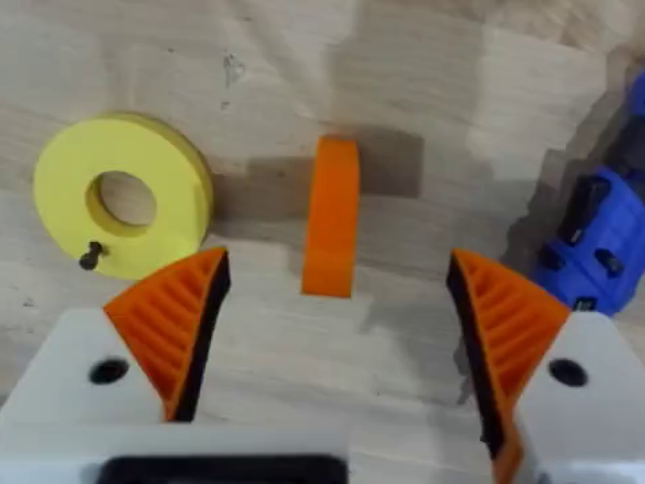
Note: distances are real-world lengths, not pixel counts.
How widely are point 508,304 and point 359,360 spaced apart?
0.604 ft

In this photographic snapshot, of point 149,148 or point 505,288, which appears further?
point 149,148

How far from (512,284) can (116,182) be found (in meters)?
0.208

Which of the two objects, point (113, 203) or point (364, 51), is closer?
point (364, 51)

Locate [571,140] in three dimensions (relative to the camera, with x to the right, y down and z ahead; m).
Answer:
(0.130, -0.053, 0.255)

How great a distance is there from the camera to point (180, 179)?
9.84 inches

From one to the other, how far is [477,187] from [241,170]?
0.129 meters

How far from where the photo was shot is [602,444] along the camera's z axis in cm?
9.8

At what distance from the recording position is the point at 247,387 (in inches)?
12.93

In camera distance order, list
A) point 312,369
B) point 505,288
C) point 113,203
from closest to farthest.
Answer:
point 505,288 → point 113,203 → point 312,369

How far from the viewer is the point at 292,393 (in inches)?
12.99

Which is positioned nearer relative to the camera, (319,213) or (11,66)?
(319,213)

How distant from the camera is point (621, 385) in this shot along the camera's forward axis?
0.369 ft

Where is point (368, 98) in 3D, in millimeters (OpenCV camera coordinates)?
(24, -73, 249)

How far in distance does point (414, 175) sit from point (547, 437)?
0.181 metres

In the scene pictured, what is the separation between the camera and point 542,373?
0.116m

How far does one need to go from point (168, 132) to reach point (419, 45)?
0.132 metres

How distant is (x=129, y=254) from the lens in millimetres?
269

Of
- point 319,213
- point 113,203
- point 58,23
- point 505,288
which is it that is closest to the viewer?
point 505,288

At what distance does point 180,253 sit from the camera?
0.879 feet

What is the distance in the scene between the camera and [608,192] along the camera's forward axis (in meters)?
0.231

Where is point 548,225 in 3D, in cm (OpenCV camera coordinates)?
(12.7, -0.9, 27.5)

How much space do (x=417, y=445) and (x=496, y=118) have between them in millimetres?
232
